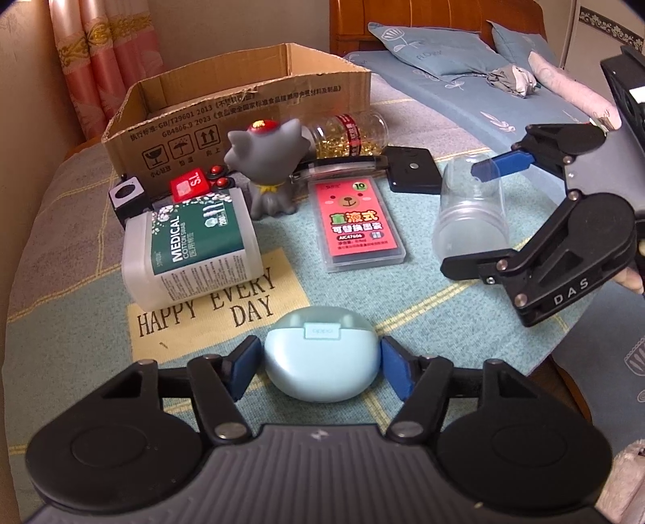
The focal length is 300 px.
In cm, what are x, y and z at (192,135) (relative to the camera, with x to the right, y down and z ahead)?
(-10.8, -11.5, 21.9)

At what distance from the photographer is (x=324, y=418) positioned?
14.1 centimetres

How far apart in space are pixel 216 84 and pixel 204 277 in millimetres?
384

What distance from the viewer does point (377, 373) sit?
15.5 cm

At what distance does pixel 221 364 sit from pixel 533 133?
268 mm

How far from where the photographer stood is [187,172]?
0.796 ft

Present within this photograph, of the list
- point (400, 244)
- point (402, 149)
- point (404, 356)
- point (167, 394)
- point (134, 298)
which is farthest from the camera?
point (402, 149)

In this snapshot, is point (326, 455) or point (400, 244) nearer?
point (326, 455)

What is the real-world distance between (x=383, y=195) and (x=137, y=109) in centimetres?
34.6

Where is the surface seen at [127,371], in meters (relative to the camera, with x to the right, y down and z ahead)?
(-0.063, 0.033, 0.081)

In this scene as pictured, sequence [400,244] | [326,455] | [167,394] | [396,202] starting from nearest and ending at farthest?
[326,455] < [167,394] < [400,244] < [396,202]

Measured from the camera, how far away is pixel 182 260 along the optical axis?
0.155m

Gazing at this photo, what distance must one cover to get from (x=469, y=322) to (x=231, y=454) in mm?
165

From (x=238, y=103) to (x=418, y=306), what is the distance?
211 mm

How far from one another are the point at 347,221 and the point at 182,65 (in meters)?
1.221

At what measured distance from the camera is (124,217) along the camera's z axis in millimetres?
180

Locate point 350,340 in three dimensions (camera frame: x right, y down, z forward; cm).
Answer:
(1.5, 3.3, 14.0)

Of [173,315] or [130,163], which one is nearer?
[173,315]

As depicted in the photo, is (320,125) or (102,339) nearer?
(102,339)

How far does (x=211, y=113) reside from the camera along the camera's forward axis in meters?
0.213

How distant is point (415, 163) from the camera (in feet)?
0.857

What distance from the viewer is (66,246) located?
0.703ft

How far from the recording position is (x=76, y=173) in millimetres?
290
